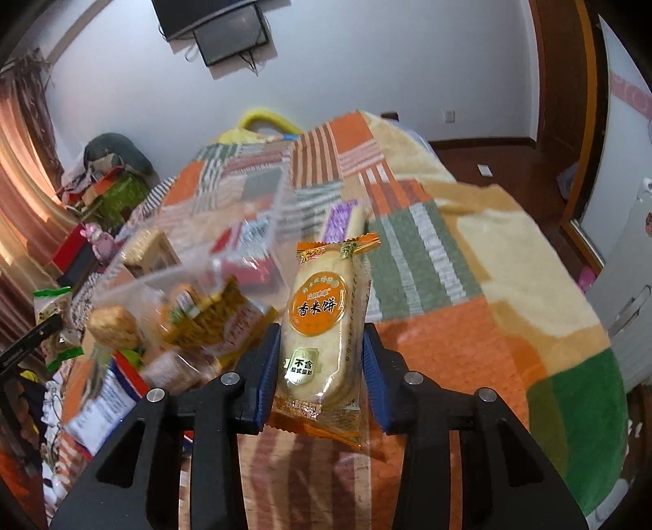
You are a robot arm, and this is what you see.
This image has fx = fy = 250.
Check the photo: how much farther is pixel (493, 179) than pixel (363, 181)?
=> About 70 centimetres.
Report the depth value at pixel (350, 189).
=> About 32 centimetres.
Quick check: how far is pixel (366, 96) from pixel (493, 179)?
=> About 92 centimetres.
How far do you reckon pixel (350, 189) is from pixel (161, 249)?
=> About 25 centimetres.
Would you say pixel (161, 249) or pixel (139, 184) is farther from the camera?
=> Pixel (139, 184).
